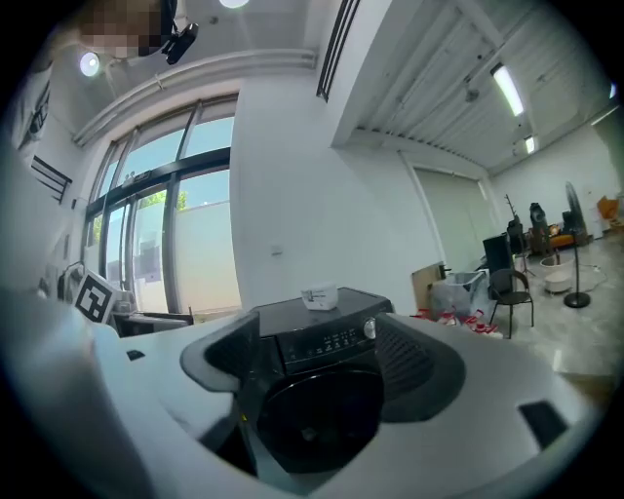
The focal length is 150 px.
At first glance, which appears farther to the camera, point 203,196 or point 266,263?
point 203,196

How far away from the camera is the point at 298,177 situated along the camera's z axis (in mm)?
1472

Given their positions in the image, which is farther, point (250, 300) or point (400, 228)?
point (400, 228)

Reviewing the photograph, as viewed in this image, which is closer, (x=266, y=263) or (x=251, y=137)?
(x=266, y=263)

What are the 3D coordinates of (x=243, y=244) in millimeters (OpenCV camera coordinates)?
(-634, -2, 1246)

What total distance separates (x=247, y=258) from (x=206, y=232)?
80.0 cm

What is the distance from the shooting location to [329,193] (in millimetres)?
1502

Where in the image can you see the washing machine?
(327, 403)

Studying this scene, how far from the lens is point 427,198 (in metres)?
2.043

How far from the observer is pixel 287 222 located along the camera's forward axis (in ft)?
4.453

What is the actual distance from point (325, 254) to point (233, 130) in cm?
193.9

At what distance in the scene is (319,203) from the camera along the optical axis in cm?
145.8

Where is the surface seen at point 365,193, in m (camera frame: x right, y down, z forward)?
(0.589, -0.587, 1.597)

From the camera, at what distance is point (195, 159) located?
1565mm

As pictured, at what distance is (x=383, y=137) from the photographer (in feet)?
5.820

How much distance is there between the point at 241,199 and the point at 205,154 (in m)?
1.205

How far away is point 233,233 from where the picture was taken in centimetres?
124.6

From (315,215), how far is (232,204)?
81.9 cm
